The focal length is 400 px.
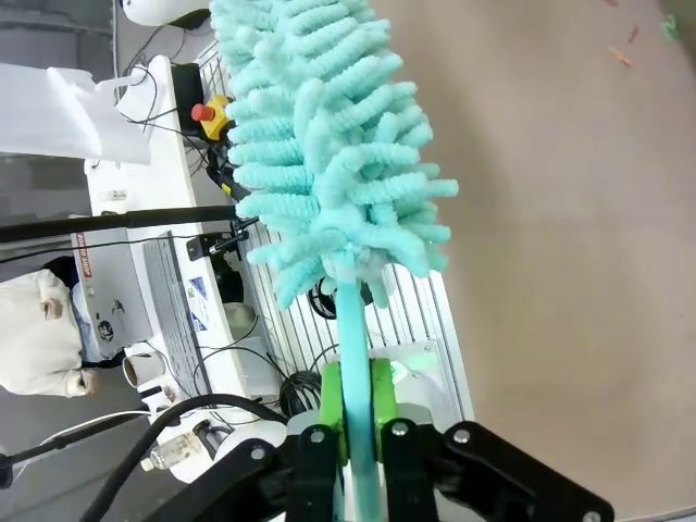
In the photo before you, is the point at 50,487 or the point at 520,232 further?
the point at 50,487

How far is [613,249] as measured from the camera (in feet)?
1.193

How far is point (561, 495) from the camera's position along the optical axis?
6.9 centimetres

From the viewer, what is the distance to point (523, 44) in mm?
390

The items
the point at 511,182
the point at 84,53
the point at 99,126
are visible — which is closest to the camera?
the point at 511,182

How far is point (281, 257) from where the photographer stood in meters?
0.122

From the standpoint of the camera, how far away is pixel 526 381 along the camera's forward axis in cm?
45.3

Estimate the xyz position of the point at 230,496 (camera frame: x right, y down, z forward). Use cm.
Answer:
(-2.7, 5.4, 8.4)

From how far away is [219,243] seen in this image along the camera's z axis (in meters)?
0.842

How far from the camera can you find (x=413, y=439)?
0.098 m

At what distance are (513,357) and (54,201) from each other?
2415mm

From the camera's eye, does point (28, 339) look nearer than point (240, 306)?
No

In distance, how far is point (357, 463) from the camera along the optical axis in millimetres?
113

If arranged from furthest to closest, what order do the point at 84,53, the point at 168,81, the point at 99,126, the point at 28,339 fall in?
the point at 84,53 > the point at 28,339 > the point at 168,81 > the point at 99,126

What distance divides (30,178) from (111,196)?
1.354 meters

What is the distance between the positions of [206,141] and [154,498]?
206.2 centimetres

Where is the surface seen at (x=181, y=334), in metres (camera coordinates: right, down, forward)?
(-0.398, 0.152, 0.928)

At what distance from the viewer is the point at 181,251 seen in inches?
35.66

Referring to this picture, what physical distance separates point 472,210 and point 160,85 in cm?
84.9

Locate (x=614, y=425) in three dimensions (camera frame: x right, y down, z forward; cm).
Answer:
(33.1, 18.4, 37.3)

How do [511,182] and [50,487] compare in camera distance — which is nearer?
[511,182]

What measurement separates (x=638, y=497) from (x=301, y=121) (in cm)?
56.6

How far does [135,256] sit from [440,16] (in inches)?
35.34
